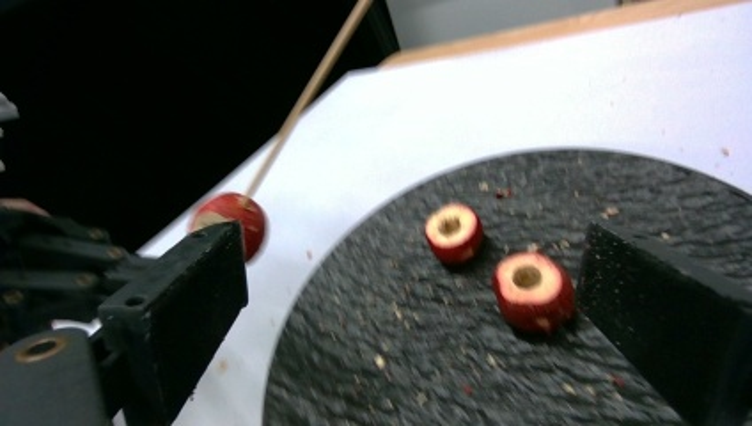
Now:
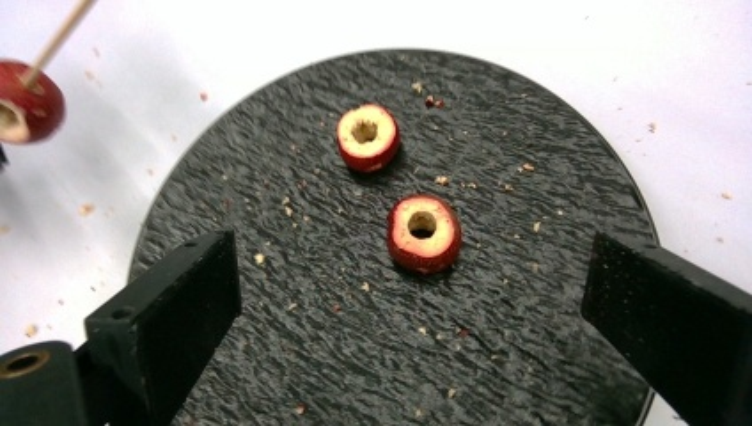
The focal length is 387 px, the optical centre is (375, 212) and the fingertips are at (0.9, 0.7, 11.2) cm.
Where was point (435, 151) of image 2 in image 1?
[518, 229]
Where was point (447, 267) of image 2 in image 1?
[569, 319]
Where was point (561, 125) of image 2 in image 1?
[629, 170]
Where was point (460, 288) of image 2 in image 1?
[589, 336]
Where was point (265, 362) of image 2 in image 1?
out of view
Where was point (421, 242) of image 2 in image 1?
[531, 291]
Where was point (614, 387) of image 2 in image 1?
out of view
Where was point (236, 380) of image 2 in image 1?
out of view
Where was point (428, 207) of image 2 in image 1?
[528, 260]
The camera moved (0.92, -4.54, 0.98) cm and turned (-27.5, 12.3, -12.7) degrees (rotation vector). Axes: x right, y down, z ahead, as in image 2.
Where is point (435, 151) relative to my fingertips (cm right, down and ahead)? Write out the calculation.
Same point in image 1: (518, 229)
Lens distortion: small
Without the rotation = (518, 229) rotated by (27.5, -12.3, 12.7) degrees = (450, 62)
Shift in y = 62 - 151 = -89 px
Pixels from centre = 62 - 212 = -150 px
Depth = (focal length · move down - pixels from centre · move ahead) / shift = (387 · (-4.54) - (-150) · 0.98) / (-89) = (-1756.98 - (-147)) / (-89) = -1609.98 / (-89) = 18.1 cm
Right of the camera = (x - centre x) · depth / focal length = (435 - 375) · 18.1 / 387 = 2.8 cm
Down from the camera = (y - centre y) · depth / focal length = (151 - 212) · 18.1 / 387 = -2.9 cm
From the fingertips = (right, down, depth) - fingertips = (2.8, -2.9, 18.1) - (0.9, 0.7, 11.2) = (1.9, -3.6, 6.9) cm
Between the fingers? no
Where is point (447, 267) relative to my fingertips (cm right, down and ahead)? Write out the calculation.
Same point in image 1: (569, 319)
Lens distortion: small
Without the rotation = (569, 319) rotated by (27.5, -12.3, 12.7) degrees = (464, 157)
Shift in y = 157 - 267 = -110 px
Pixels from centre = 157 - 212 = -55 px
Depth = (focal length · move down - pixels from centre · move ahead) / shift = (387 · (-4.54) - (-55) · 0.98) / (-110) = (-1756.98 - (-53.9)) / (-110) = -1703.08 / (-110) = 15.5 cm
Right of the camera = (x - centre x) · depth / focal length = (447 - 375) · 15.5 / 387 = 2.9 cm
Down from the camera = (y - centre y) · depth / focal length = (267 - 212) · 15.5 / 387 = 2.2 cm
From the fingertips = (right, down, depth) - fingertips = (2.9, 2.2, 15.5) - (0.9, 0.7, 11.2) = (2.0, 1.5, 4.3) cm
Between the fingers? no
